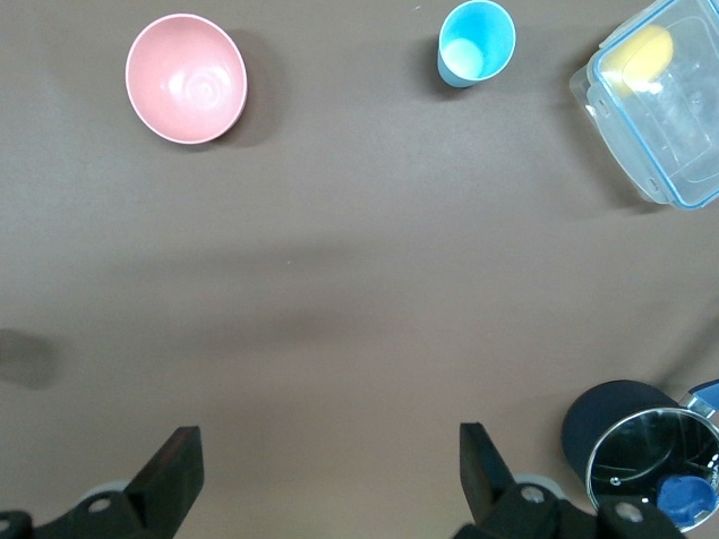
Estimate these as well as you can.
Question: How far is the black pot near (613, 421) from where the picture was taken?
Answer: 0.515 m.

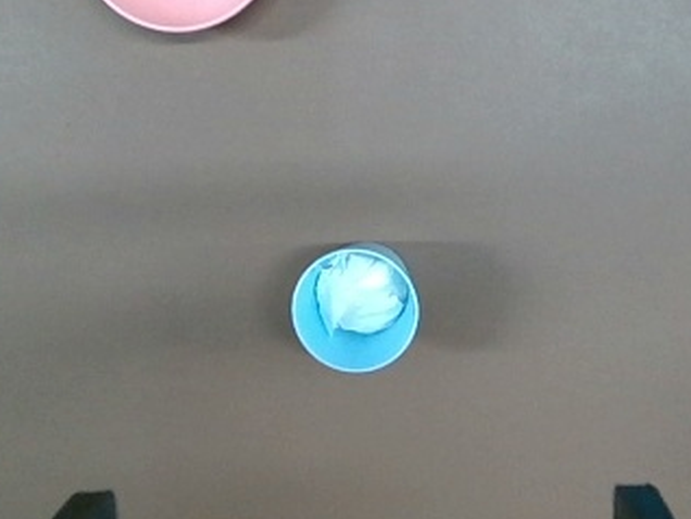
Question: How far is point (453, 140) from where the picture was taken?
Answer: 0.562 m.

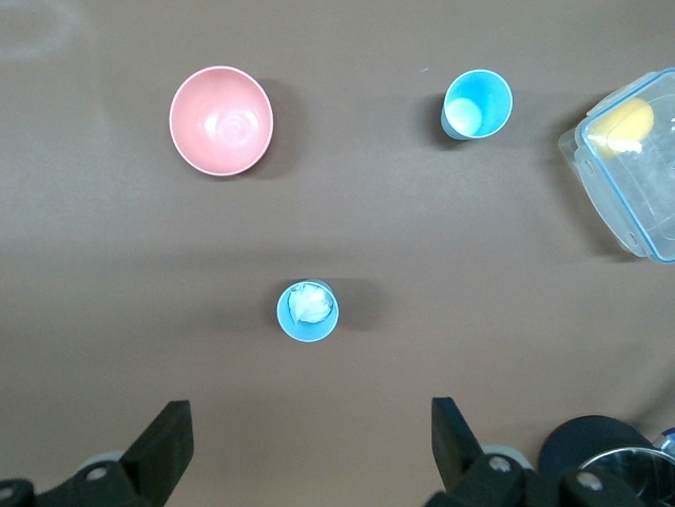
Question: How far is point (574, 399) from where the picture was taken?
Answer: 0.580 m.

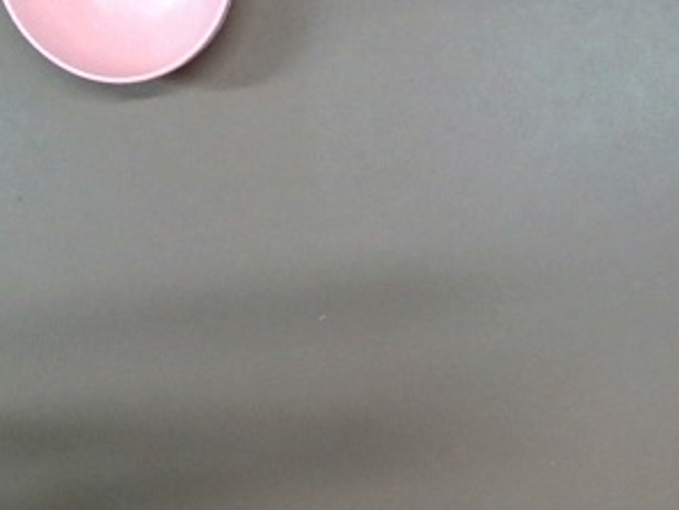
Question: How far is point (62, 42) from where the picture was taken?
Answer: 0.550 m.

